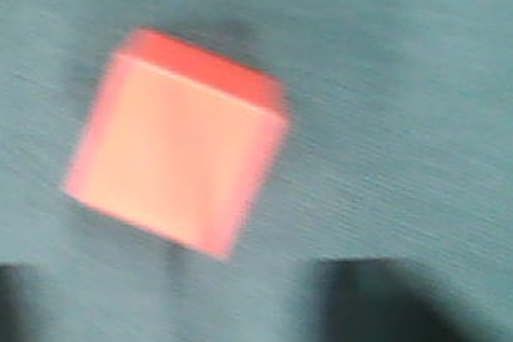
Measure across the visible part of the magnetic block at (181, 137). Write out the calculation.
True size ≈ 4.5 cm
Endpoints: (145, 228), (215, 53)
Size in the image = √((215 - 145)² + (228 - 53)²) = 188 px
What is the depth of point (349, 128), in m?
0.207
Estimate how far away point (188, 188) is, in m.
0.182
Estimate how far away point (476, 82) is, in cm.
20.1
